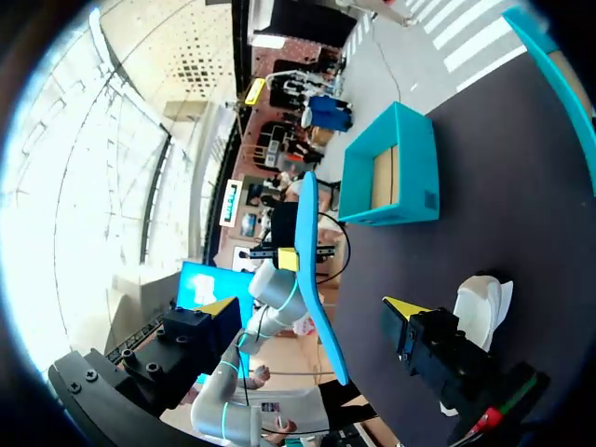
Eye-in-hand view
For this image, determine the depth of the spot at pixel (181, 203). 534.5 centimetres
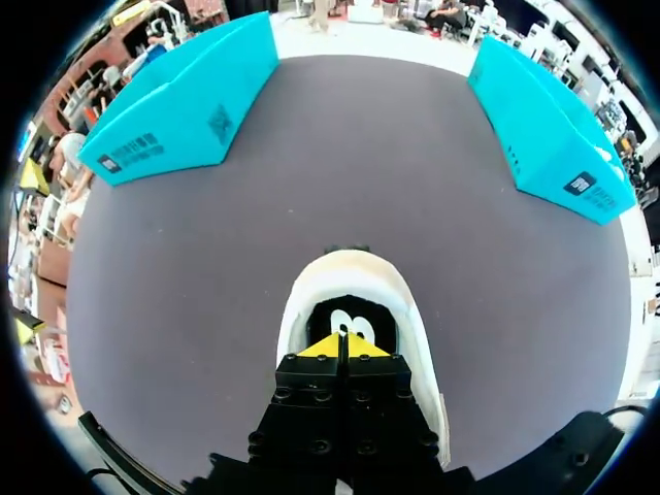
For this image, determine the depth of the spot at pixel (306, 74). 29.3 centimetres
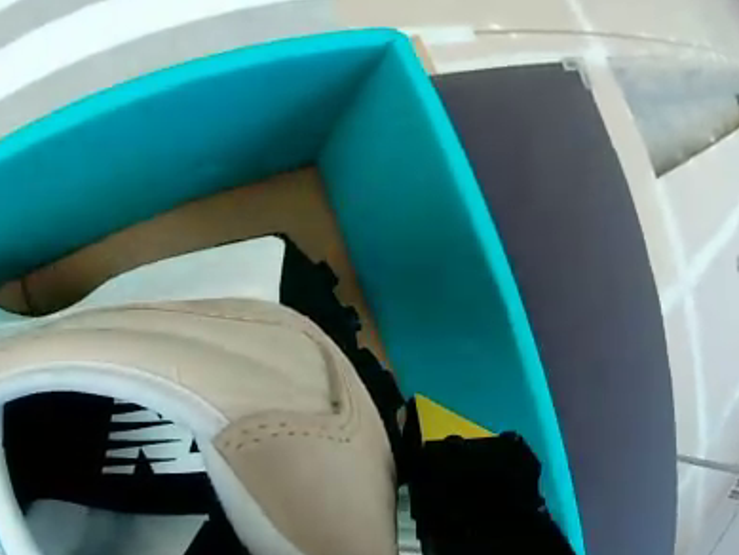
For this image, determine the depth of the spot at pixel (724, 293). 180.7 centimetres
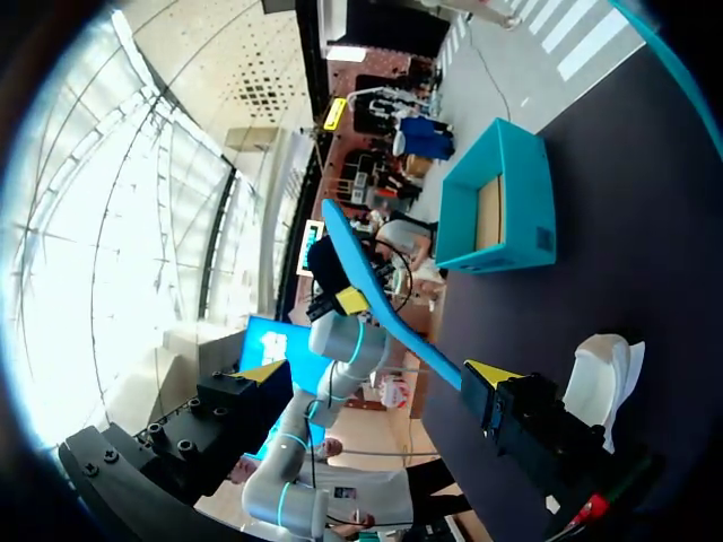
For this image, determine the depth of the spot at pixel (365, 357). 48.5 centimetres
